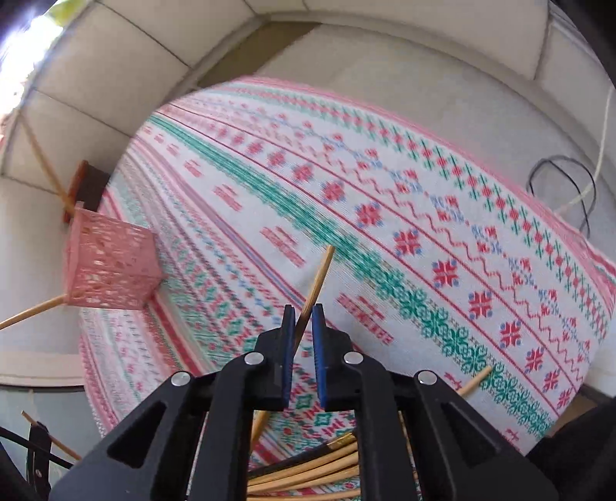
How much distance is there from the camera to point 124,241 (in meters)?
0.18

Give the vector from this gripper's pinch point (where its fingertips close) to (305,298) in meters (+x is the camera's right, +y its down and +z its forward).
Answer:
(0.000, -0.010, 0.015)

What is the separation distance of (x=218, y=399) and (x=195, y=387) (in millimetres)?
15

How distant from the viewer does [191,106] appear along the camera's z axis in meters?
0.26

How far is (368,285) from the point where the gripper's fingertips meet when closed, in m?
0.04

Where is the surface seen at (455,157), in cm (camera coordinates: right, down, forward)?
(9.6, -6.2, 11.8)

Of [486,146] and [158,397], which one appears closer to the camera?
[158,397]

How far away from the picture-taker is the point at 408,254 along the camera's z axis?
12.3 cm

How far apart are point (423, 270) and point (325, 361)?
7.7 centimetres

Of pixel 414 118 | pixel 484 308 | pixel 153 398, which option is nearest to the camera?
pixel 153 398

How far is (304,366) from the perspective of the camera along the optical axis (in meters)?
0.14

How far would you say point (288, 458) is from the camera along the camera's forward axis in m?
0.13

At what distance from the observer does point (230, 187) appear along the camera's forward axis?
0.19 m

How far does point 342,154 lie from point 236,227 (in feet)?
0.31

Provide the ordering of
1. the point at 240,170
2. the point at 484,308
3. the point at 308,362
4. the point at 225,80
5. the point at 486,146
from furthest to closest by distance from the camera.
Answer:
the point at 225,80 > the point at 486,146 > the point at 240,170 > the point at 308,362 > the point at 484,308

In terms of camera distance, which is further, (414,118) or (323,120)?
(414,118)

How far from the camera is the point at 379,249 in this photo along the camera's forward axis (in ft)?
0.43

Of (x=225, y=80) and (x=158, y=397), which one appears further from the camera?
(x=225, y=80)

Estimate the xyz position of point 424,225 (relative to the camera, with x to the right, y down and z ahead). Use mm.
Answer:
(69, -17, 122)

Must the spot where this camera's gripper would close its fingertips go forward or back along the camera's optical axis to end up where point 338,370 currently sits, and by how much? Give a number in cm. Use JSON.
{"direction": "back", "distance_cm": 5.5}

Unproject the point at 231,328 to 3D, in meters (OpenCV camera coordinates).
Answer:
(-0.053, 0.054, 0.162)

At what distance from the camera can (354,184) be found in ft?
0.47

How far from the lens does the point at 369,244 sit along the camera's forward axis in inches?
5.27

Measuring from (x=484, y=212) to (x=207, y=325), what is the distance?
8.28 inches

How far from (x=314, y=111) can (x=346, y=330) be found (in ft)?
0.54

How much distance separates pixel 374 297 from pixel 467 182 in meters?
0.09

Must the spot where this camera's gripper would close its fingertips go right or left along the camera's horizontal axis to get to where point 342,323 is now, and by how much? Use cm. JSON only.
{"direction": "right", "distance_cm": 2.1}
